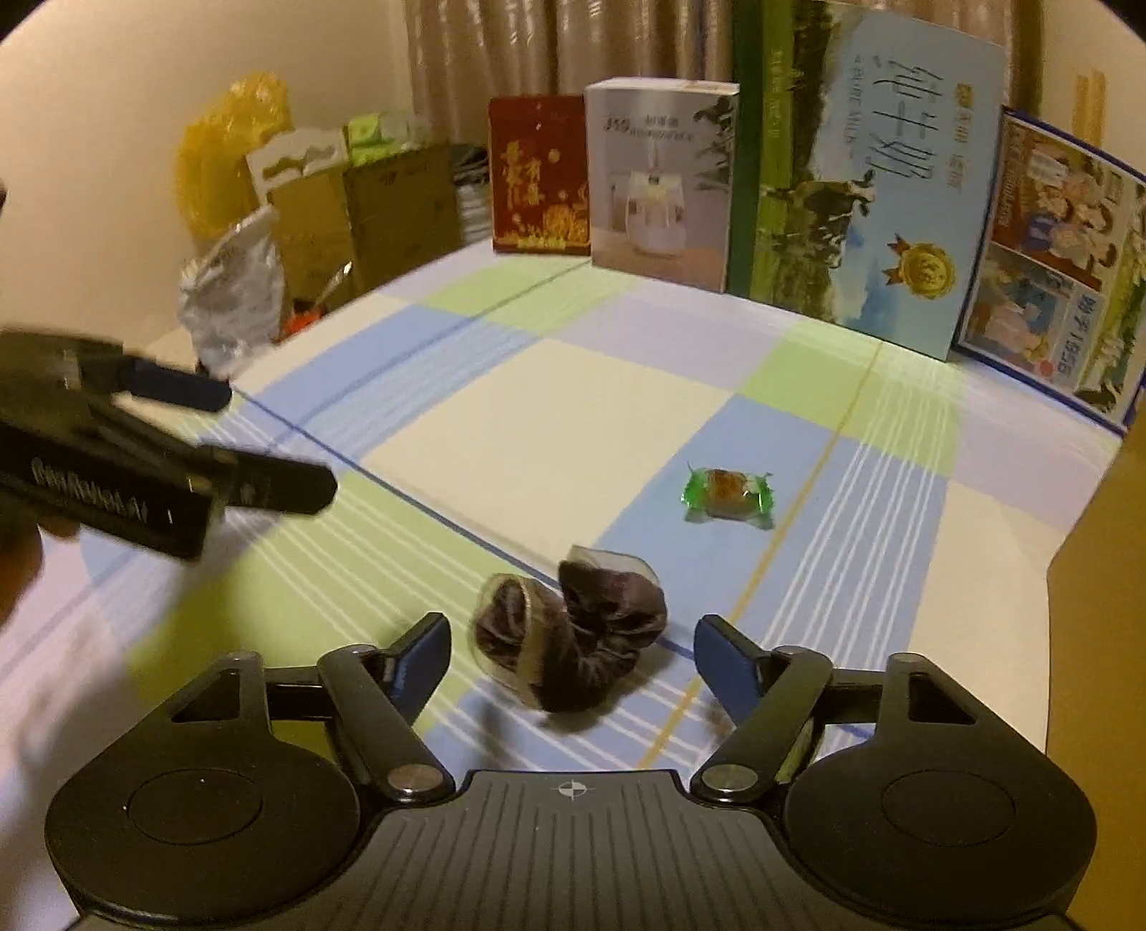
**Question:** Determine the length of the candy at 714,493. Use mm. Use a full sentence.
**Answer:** At full length, the candy at 714,493 measures close to 43 millimeters.

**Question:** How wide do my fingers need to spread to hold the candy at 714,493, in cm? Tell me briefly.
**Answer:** The breadth of the candy at 714,493 is about 2.3 centimeters.

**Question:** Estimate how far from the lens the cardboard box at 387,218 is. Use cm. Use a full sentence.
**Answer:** Relative to the camera, the cardboard box at 387,218 sits at a depth of 102.0 centimeters.

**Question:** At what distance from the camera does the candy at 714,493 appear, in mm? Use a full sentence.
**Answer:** Relative to the camera, the candy at 714,493 sits at a depth of 242 millimeters.

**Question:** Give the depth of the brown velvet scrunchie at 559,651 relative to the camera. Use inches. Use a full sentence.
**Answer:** From the viewpoint of this photo, the brown velvet scrunchie at 559,651 is 6.3 inches away.

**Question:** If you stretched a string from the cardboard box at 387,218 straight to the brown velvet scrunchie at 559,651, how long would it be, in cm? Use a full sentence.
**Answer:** The brown velvet scrunchie at 559,651 lies at a distance from the cardboard box at 387,218 of about 115.4 centimeters.

